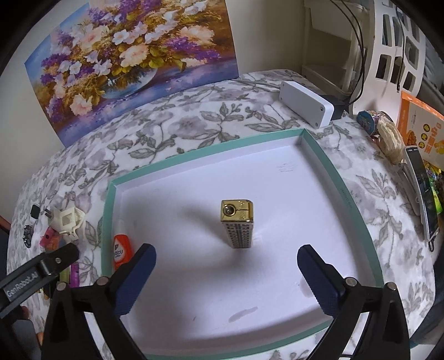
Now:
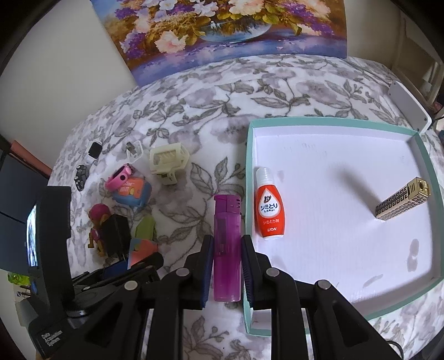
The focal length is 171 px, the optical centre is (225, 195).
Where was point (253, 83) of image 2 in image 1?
[132, 137]
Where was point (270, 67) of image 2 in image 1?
[152, 114]
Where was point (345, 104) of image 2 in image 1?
[213, 131]
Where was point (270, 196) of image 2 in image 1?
[117, 244]
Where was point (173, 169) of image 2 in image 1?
[73, 228]
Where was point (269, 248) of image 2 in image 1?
hidden
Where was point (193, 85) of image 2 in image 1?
[95, 146]
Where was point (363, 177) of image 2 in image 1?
[216, 207]
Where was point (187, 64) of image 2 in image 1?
[96, 123]
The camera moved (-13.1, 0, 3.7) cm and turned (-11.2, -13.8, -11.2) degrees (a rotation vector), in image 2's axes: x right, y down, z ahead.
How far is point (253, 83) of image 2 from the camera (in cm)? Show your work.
Match in image 1: (132, 137)
Lens distortion: too large to triangulate
Depth ≈ 25.7 cm
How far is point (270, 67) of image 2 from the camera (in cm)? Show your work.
Match in image 1: (152, 114)
Lens distortion: too large to triangulate
Depth ≈ 26.9 cm
